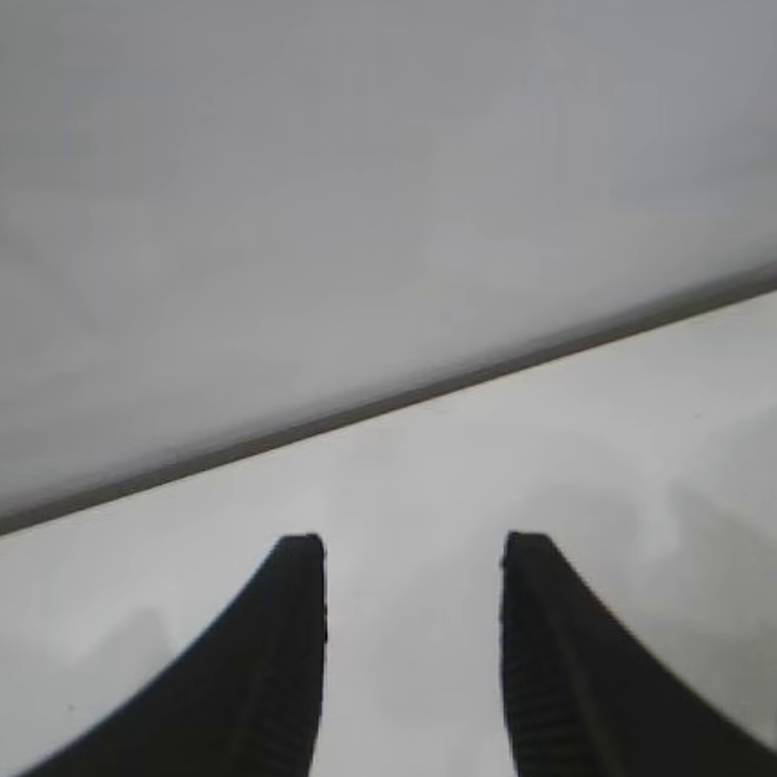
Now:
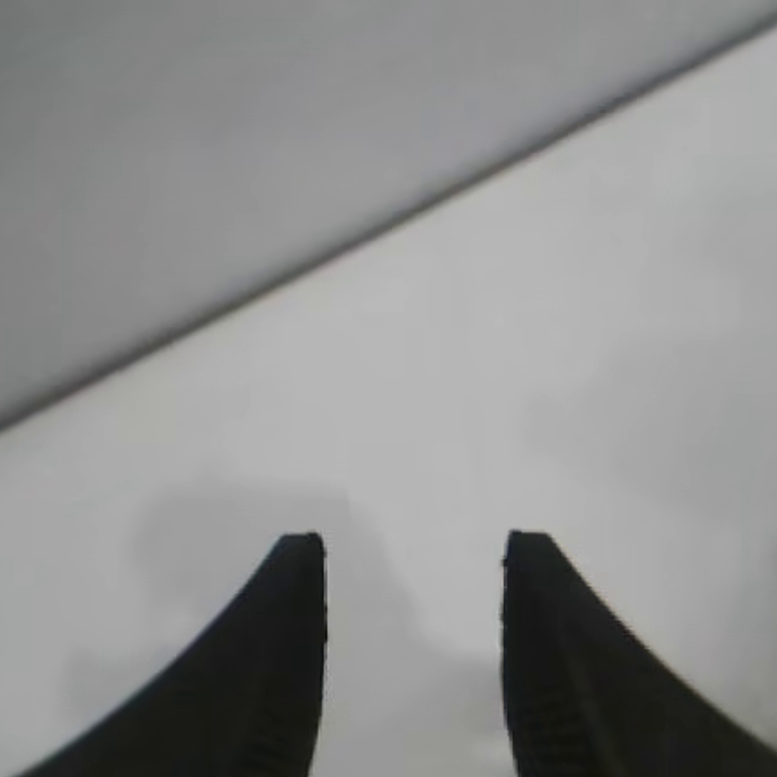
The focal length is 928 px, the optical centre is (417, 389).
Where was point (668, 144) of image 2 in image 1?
[502, 429]
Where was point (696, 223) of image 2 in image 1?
hidden
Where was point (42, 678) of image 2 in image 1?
out of view
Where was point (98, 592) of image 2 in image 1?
out of view
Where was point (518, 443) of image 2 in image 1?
out of view
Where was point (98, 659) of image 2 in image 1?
out of view
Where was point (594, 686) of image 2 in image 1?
on the gripper
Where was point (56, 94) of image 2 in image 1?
out of view
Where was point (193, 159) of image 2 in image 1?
out of view
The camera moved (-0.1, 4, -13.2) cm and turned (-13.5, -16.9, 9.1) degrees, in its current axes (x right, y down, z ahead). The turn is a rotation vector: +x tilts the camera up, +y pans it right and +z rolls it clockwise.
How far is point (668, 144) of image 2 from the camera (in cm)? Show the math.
Match in image 1: (502, 429)
Lens distortion: small
Corrected for the turn = (502, 429) rotated by (13.5, 16.9, -9.1) degrees = (787, 163)
Shift in x = 787 − 668 = 119 px
Pixels from centre = 787 − 417 = 370 px
Depth = (focal length × move right − pixels from centre × move ahead) ÷ shift = (928 × (-0.1) − 370 × (-13.2)) ÷ 119 = (-92.8 − (-4884)) ÷ 119 = 4791.2 ÷ 119 = 40.3 cm
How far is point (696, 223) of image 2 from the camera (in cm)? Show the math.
Match in image 1: hidden, so can't triangulate
Depth by eye ≈ 38.8 cm
